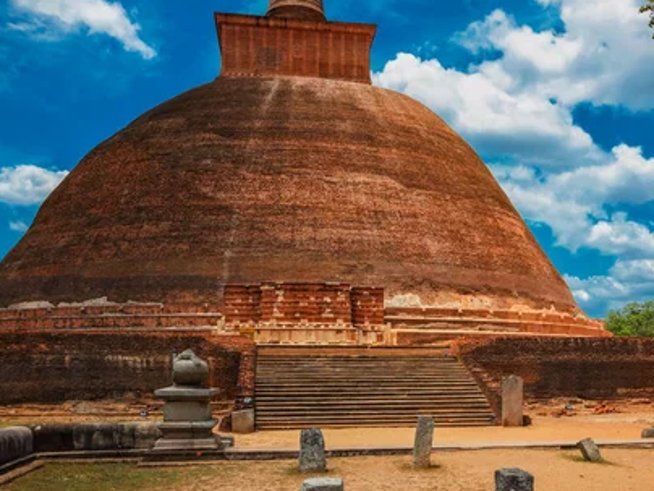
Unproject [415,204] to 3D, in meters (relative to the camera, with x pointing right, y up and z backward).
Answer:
(2.86, 1.31, -23.82)

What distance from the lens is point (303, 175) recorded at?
23.6 m

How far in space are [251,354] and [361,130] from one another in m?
12.5

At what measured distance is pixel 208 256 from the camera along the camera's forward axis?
2177 cm

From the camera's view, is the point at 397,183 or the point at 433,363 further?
the point at 397,183

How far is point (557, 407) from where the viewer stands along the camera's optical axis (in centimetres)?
1530

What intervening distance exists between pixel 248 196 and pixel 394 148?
5.53 meters

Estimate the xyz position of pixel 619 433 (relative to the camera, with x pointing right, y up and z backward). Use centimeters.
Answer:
(502, -323, -1238)

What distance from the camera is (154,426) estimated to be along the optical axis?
30.8 ft

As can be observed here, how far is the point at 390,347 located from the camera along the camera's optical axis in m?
16.6

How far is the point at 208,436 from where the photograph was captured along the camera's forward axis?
9.14 m

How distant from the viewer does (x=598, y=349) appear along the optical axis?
1592 centimetres

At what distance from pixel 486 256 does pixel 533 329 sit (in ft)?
9.57

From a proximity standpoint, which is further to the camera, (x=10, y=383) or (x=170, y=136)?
(x=170, y=136)

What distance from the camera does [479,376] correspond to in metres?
15.0

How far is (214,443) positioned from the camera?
9.13 metres

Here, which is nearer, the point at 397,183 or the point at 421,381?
the point at 421,381

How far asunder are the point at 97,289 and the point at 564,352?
1327cm

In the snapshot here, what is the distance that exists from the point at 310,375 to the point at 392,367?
182cm

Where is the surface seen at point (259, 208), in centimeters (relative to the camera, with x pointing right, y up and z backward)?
(-203, 114, -2276)

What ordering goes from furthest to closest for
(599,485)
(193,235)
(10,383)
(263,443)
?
1. (193,235)
2. (10,383)
3. (263,443)
4. (599,485)

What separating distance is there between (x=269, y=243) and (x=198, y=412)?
1293 centimetres

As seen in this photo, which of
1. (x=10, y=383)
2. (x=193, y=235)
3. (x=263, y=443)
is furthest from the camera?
(x=193, y=235)
